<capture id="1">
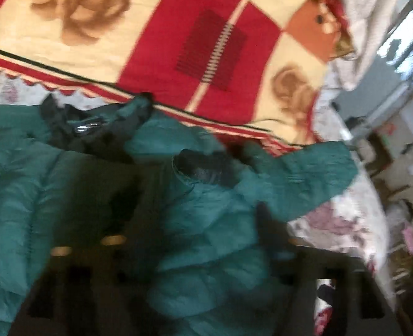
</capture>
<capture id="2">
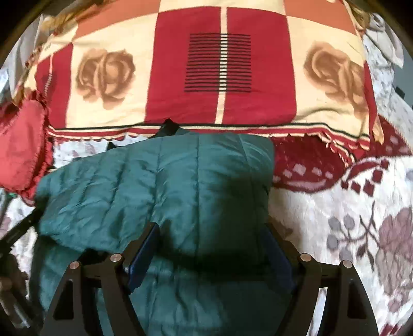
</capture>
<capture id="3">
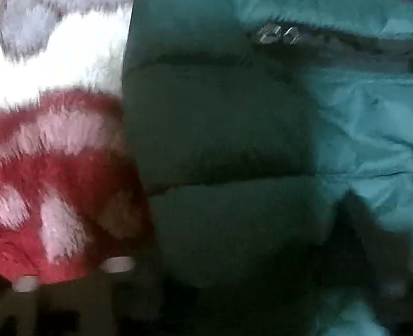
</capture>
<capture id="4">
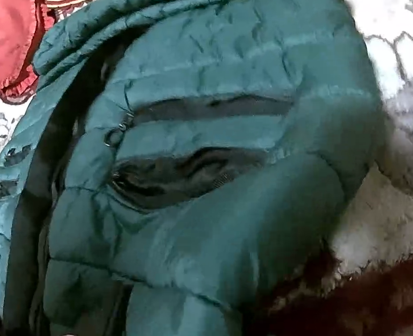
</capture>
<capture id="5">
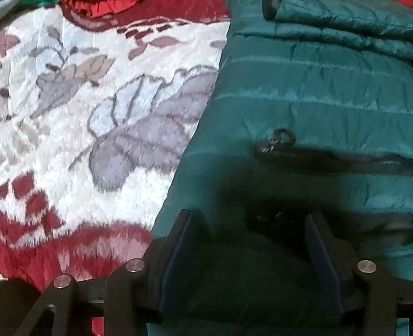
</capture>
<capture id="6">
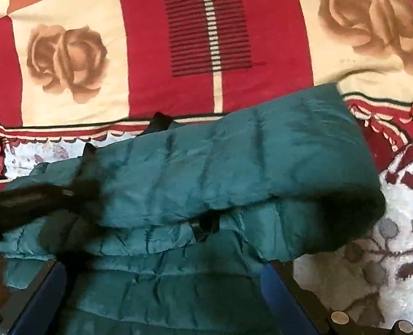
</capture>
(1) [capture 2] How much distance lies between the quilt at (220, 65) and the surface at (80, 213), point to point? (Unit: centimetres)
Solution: around 31.9 centimetres
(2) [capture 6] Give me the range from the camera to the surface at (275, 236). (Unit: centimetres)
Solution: around 19.2 centimetres
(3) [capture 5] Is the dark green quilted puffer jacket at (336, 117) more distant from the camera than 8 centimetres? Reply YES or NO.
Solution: YES
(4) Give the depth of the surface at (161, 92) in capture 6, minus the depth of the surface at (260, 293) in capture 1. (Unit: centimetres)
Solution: 23.0 centimetres
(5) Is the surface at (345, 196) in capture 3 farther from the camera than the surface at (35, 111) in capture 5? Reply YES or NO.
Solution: NO
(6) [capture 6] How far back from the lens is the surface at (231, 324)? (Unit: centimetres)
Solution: around 16.4 centimetres
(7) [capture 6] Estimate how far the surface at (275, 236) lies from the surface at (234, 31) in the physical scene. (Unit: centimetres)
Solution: around 28.6 centimetres
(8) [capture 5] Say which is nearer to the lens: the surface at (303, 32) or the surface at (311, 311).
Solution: the surface at (311, 311)
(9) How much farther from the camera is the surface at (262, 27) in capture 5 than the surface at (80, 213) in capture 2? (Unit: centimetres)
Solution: 7.0 centimetres
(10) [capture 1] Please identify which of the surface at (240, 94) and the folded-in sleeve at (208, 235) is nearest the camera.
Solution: the folded-in sleeve at (208, 235)
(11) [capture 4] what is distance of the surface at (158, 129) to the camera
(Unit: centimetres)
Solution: around 15.9 centimetres
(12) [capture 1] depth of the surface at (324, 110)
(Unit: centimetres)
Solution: around 51.7 centimetres
